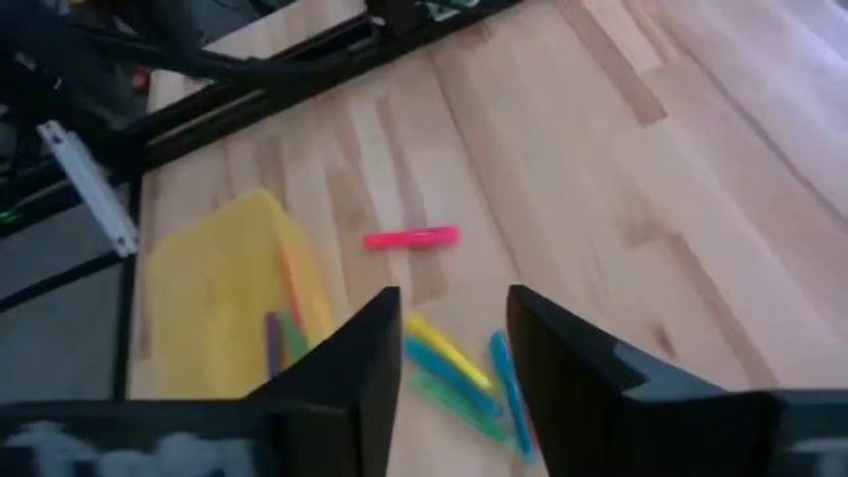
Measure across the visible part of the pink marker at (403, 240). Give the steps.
Real size ≈ 8.4 cm
Edge pixels: (365, 245), (458, 234)
Size in pixels = √((458 - 365)² + (245 - 234)²) = 94 px
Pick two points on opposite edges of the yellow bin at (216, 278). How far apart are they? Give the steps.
Real size ≈ 18.0 cm
Edge pixels: (151, 347), (311, 256)
Size in pixels = √((311 - 151)² + (347 - 256)²) = 184 px
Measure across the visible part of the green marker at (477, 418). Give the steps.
Real size ≈ 8.3 cm
Edge pixels: (413, 378), (514, 441)
Size in pixels = √((514 - 413)² + (441 - 378)²) = 119 px
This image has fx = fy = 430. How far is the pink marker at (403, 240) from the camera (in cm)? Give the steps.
Depth = focal length × real size / size in pixels = 430 × 8.4 / 94 = 38.4 cm
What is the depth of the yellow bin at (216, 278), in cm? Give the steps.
Depth = focal length × real size / size in pixels = 430 × 18.0 / 184 = 42.1 cm
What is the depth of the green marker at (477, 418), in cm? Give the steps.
Depth = focal length × real size / size in pixels = 430 × 8.3 / 119 = 30.0 cm
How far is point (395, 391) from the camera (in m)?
0.092
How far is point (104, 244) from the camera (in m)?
0.500
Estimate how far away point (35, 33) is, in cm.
36.4
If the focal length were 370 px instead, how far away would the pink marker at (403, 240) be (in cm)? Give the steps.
Depth = focal length × real size / size in pixels = 370 × 8.4 / 94 = 33.1 cm
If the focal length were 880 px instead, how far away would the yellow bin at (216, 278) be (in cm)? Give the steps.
Depth = focal length × real size / size in pixels = 880 × 18.0 / 184 = 86.1 cm
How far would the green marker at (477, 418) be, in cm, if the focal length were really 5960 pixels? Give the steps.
Depth = focal length × real size / size in pixels = 5960 × 8.3 / 119 = 415.7 cm
